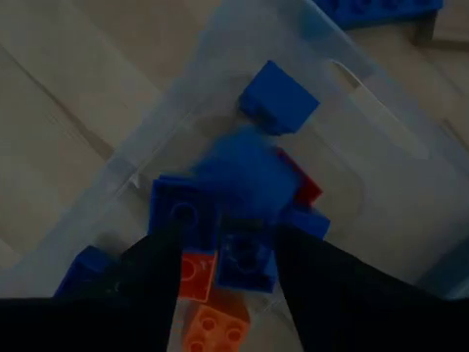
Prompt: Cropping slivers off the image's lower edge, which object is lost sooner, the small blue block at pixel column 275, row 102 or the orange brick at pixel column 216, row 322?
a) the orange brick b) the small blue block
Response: a)

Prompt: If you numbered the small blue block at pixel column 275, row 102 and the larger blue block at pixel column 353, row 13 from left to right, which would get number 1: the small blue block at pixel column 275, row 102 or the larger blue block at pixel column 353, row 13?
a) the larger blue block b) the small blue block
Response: b)

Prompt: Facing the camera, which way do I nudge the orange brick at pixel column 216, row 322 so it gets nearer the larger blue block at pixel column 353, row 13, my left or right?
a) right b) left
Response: b)

